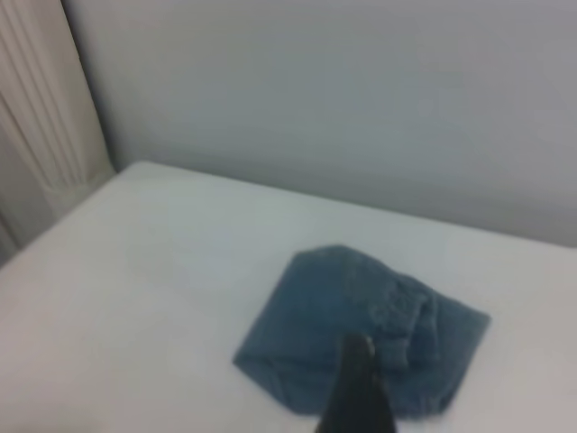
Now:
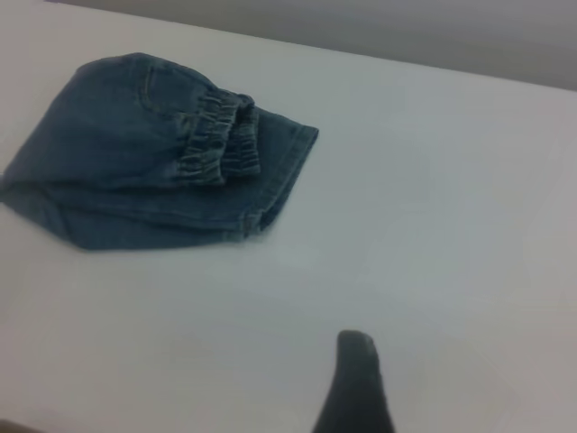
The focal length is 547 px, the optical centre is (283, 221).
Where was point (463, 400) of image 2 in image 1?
out of view
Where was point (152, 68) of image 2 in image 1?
[352, 263]
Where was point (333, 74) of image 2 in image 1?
[502, 258]
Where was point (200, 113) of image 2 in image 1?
[390, 306]
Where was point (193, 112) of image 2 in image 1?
[385, 305]
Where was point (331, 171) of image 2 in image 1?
[503, 358]
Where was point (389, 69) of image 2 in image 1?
[557, 254]
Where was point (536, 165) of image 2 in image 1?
out of view
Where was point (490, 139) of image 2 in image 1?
out of view
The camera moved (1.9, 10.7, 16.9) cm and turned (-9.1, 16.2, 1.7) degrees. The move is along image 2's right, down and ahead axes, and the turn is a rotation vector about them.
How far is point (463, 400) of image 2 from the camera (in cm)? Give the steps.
Same point in image 1: out of view, so can't triangulate
Depth ≈ 44.6 cm
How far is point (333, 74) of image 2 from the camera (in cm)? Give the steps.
Same point in image 1: (502, 258)
Lens distortion: small
Corrected for the turn = (502, 258) rotated by (9.1, -16.2, -1.7) degrees = (337, 167)
Shift in y = 167 - 74 = 93 px
Pixels from centre = 167 - 221 = -54 px
Depth = (focal length × move down - pixels from centre × move ahead) / shift = (547 × 10.7 - (-54) × 16.9) / 93 = (5852.9 - (-912.6)) / 93 = 6765.5 / 93 = 72.7 cm
